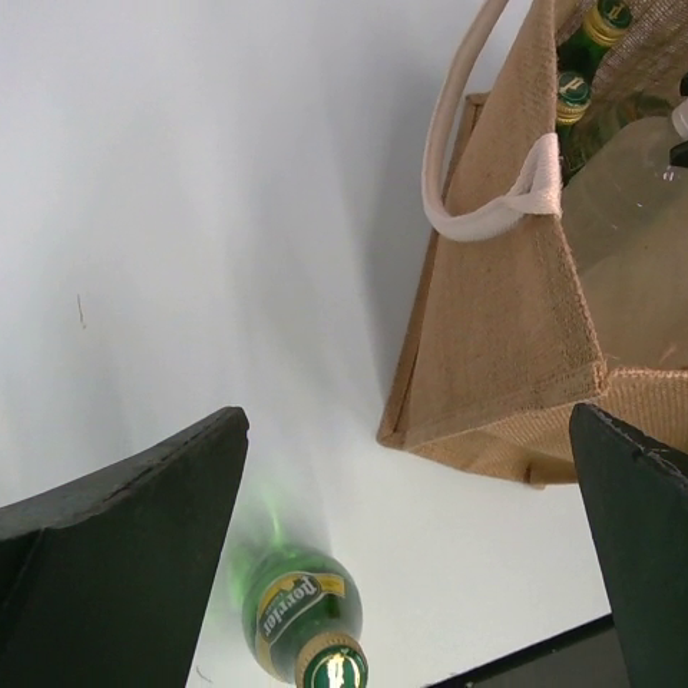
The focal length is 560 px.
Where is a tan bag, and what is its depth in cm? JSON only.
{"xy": [658, 336], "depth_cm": 41.6}
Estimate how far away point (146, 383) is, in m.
0.392
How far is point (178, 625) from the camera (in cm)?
10.7
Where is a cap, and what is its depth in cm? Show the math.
Pixel: (330, 660)
Edge pixels: (298, 660), (366, 660)
Apparent span = 366 - 298 = 68 px
Actual span ≈ 2.7 cm
Distance from the camera = focal length * actual span / apparent span = 560 * 2.7 / 68 = 22.2 cm
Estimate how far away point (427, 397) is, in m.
0.371
